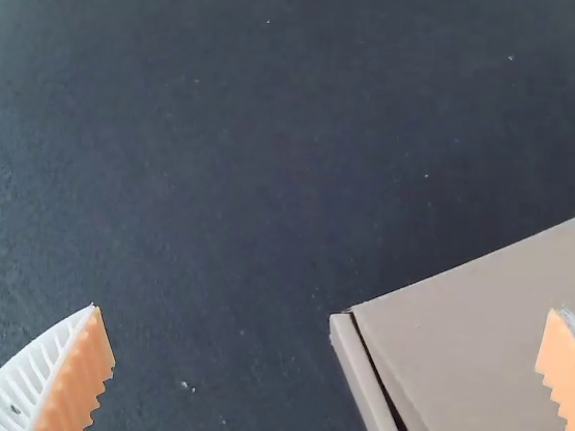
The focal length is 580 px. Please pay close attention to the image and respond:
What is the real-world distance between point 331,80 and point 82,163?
15.6 cm

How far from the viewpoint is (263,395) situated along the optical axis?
268 mm

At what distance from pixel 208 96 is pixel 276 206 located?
0.082 metres

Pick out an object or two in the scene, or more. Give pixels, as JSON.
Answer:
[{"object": "brown box panel", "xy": [479, 354]}]

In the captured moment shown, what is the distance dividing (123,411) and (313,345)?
10.5 cm

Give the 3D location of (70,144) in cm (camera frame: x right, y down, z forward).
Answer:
(-13.4, -4.4, 32.5)

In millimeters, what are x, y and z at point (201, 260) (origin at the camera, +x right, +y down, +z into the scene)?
(-45, 23, 294)

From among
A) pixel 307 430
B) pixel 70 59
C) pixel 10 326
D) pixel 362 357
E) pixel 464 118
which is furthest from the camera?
pixel 70 59

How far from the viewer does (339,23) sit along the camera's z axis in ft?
1.128

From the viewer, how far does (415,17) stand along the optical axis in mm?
343

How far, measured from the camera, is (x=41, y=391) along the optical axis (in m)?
0.096

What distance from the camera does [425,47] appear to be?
334 millimetres

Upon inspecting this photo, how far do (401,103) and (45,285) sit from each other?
9.05 inches

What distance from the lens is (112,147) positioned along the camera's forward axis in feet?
1.054

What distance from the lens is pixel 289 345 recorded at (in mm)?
276

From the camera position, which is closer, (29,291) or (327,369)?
(327,369)

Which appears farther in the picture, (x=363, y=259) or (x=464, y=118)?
(x=464, y=118)

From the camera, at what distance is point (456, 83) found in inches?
12.71
